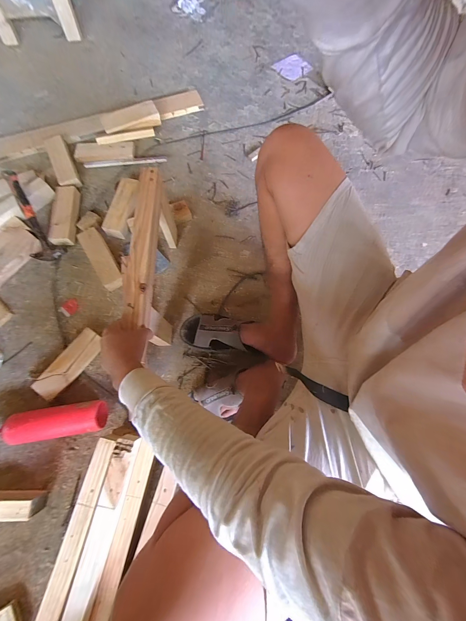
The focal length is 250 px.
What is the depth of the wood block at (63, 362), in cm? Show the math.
Endpoints: (98, 335), (39, 395)
True span ≈ 22.5 cm
Span in the image = √((98 − 39)² + (395 − 335)²) = 84 px
Depth = focal length × true span / span in the image = 250 × 22.5 / 84 = 67.0 cm
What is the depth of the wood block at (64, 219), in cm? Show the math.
Endpoints: (68, 186), (60, 245)
True span ≈ 18.9 cm
Span in the image = √((68 − 60)² + (245 − 186)²) = 60 px
Depth = focal length × true span / span in the image = 250 × 18.9 / 60 = 78.8 cm
